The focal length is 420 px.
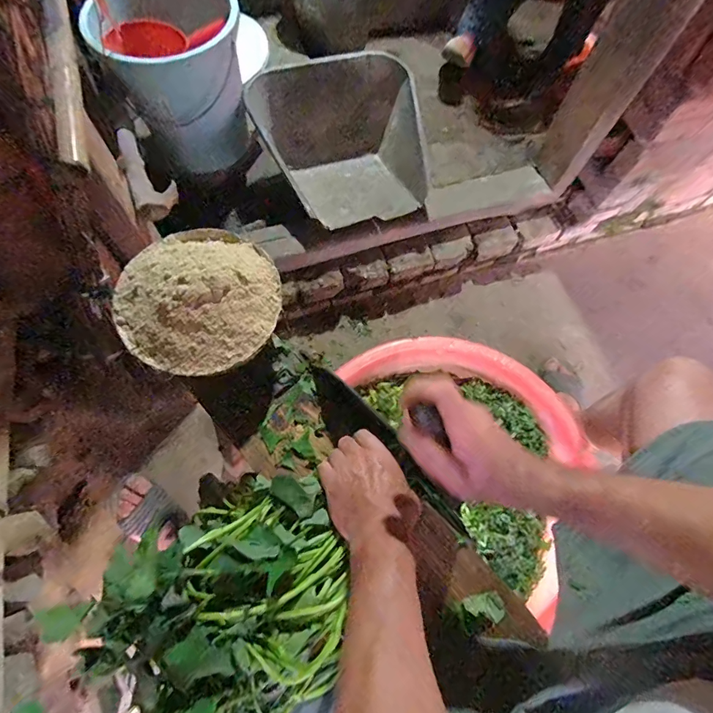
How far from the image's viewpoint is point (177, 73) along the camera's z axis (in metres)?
0.98

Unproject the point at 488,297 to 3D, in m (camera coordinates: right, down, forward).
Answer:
(0.370, -0.166, 1.170)

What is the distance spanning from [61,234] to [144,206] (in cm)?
15.6

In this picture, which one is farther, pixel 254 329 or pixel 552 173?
pixel 552 173

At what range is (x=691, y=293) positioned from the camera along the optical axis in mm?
1172

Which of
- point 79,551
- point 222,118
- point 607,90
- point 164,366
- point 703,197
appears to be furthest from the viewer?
point 703,197

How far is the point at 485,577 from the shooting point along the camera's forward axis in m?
0.49

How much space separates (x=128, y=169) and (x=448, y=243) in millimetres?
740

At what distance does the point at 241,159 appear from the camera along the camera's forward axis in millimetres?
1131

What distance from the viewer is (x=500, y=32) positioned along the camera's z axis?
4.644ft

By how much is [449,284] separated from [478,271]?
88 millimetres

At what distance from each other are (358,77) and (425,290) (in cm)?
60.9

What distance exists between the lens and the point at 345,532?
417 millimetres

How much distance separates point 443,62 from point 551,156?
0.77 meters

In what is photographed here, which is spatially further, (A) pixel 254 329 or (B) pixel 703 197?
(B) pixel 703 197

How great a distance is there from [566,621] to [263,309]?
50.2 centimetres

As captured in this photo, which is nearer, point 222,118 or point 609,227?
point 222,118

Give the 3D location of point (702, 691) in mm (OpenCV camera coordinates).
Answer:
(301, 292, 362)

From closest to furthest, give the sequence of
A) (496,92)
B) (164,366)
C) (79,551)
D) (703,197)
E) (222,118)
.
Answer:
(164,366) → (79,551) → (222,118) → (703,197) → (496,92)

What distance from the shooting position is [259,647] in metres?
0.38

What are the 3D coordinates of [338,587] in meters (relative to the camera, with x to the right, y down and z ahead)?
(-0.018, 0.228, 0.410)

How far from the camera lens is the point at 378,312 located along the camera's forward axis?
110.9 cm

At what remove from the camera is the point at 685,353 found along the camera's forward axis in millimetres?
1151
